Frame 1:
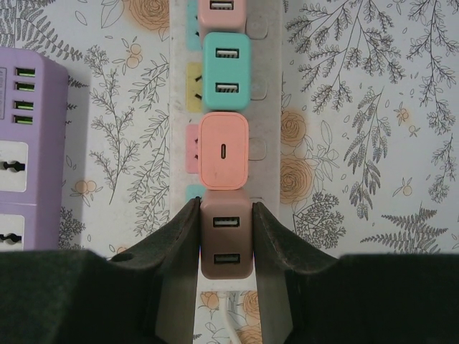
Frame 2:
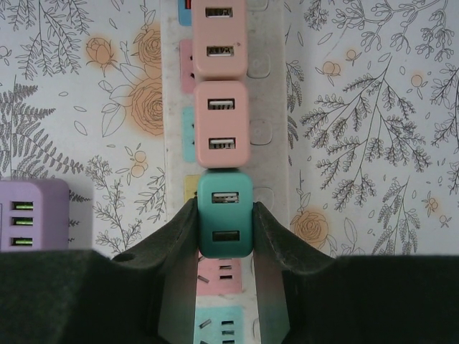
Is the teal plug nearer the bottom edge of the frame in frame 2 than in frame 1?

Yes

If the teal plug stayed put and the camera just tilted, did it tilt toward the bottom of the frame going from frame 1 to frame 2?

No

